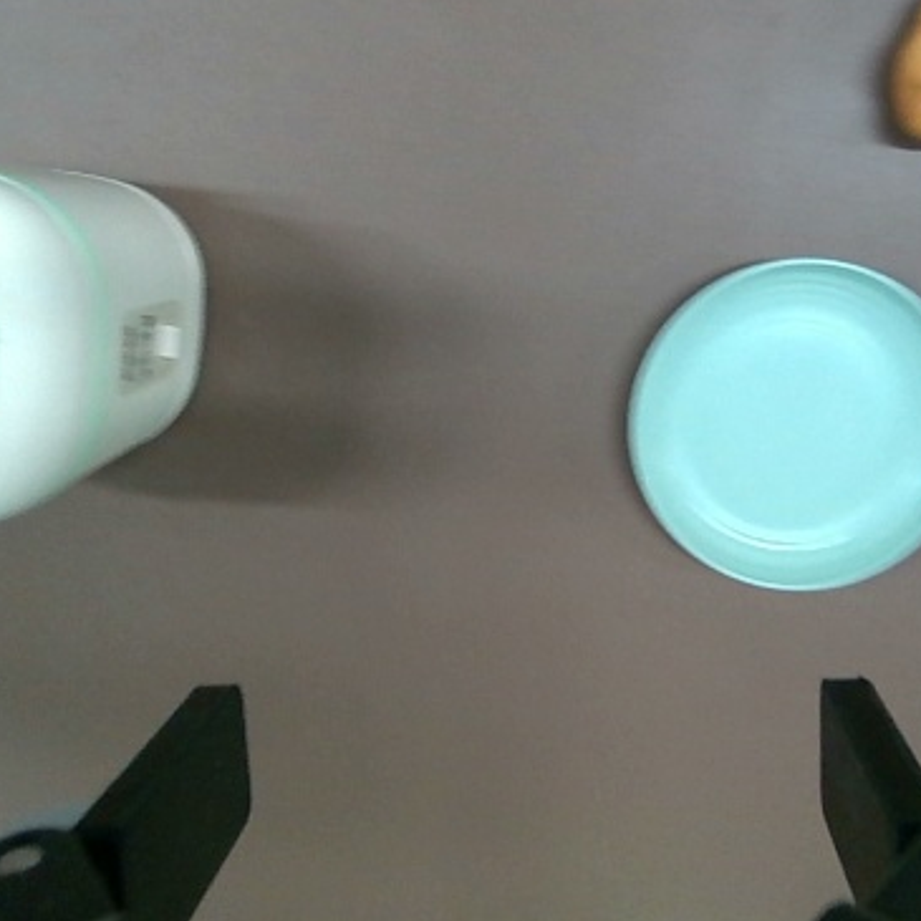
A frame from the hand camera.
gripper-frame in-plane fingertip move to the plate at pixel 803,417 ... right by 0.126 m, then down by 0.049 m
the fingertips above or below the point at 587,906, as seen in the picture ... above
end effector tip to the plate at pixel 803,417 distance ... 0.443 m
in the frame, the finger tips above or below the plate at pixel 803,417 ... below
